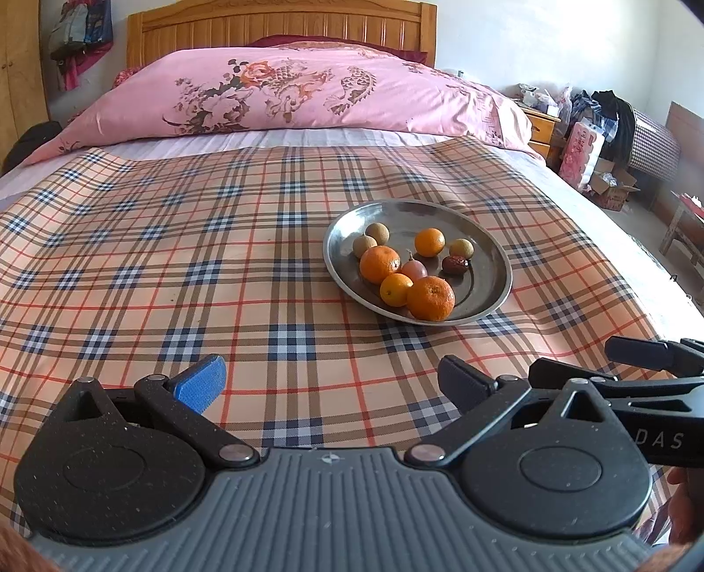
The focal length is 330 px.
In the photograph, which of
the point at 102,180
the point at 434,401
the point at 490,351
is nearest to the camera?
the point at 434,401

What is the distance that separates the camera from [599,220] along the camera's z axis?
22.62 inches

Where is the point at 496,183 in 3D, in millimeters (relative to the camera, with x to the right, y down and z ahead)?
(269, -157, 482)

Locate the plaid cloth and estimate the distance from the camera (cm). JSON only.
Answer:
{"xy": [175, 273], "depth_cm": 34.0}

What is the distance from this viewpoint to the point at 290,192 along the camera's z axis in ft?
1.581

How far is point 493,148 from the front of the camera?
2.884ft

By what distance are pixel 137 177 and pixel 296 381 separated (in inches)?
22.69

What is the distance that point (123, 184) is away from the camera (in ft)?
1.796

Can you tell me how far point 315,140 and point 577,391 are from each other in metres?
0.761

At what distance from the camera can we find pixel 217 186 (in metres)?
0.500

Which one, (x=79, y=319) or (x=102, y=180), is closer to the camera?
(x=79, y=319)

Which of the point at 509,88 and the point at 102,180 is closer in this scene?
the point at 102,180

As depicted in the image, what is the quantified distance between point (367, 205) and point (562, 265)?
26.6 cm

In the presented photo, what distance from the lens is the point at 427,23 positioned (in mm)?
1518

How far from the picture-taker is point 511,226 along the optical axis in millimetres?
401

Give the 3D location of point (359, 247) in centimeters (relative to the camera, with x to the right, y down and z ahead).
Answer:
(2.7, -3.3, 35.9)

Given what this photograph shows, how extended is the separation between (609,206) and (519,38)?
4.575 ft

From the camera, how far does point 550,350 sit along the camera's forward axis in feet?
0.856
